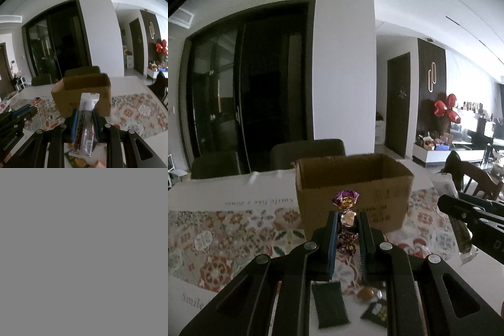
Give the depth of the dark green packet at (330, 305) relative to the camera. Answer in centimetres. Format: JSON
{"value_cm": 18.7}
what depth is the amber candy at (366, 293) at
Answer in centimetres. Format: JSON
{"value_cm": 20.0}
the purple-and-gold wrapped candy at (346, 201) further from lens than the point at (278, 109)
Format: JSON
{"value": false}
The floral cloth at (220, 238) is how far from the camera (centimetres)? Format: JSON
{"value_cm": 31.9}
